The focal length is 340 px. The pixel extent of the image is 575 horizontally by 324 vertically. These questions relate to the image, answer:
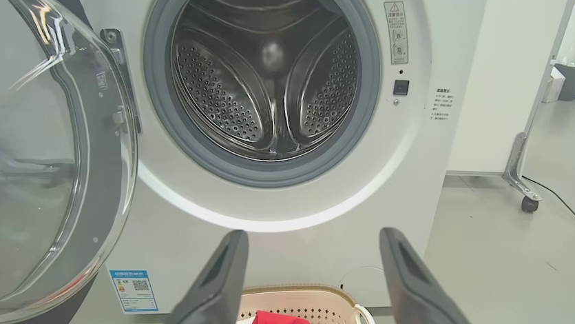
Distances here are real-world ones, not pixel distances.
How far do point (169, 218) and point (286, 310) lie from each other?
0.23 metres

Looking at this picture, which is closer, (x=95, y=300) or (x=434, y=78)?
(x=434, y=78)

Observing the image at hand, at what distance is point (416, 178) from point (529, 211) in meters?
0.70

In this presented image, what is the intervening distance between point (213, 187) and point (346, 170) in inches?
7.93

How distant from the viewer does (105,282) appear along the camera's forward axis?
0.63 metres

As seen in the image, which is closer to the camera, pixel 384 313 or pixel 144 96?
pixel 144 96

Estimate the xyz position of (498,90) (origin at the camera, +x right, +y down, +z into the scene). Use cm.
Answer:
(65.2, -22.2, 101.8)

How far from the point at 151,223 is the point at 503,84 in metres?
1.05

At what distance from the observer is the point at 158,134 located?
0.48 metres

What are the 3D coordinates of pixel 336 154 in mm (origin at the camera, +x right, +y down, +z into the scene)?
(73, -10, 502)

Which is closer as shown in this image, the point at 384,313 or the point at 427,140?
the point at 427,140

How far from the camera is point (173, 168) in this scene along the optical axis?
49.9 centimetres

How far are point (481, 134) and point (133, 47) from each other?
3.491 ft

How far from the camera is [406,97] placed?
0.46m

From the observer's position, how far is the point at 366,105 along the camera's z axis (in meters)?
0.47

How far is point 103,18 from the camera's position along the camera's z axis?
40.8 centimetres

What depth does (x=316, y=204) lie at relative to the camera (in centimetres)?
53.0

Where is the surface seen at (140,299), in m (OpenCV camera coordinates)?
(-0.254, 0.239, 0.591)

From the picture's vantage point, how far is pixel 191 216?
51.6 cm

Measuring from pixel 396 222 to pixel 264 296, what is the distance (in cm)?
24.2

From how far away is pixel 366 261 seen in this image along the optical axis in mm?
583
